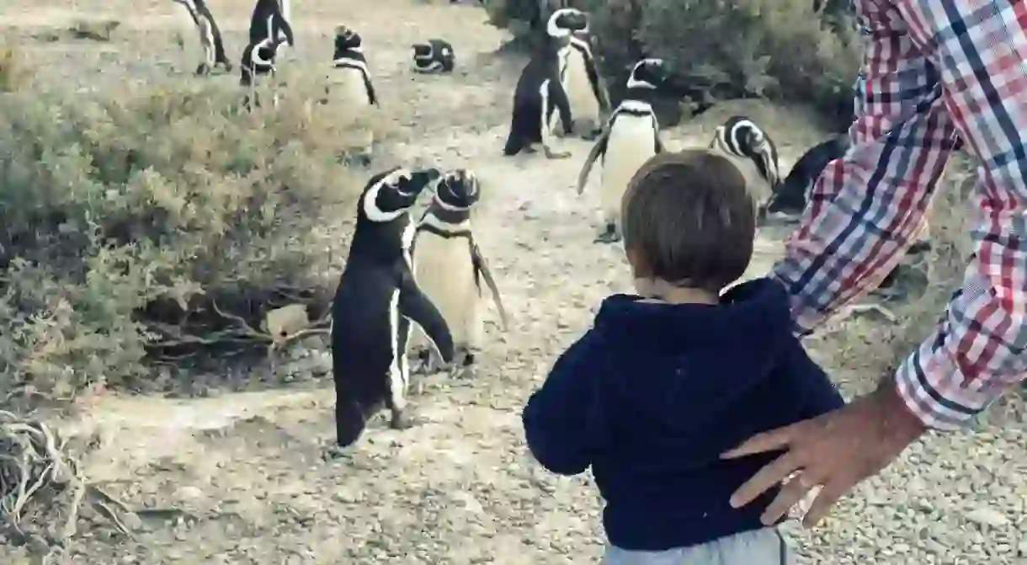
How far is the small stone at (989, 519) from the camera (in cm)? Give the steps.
Opposite edges: (967, 512), (1008, 521)
True size ~ 8.6 cm
Size in the image = sqrt((1008 - 967)**2 + (521 - 512)**2) = 42 px
Focal length ~ 1260 px
Distance from the camera = focal length * true size / size in the image = 1260 * 8.6 / 42 = 258.0 cm
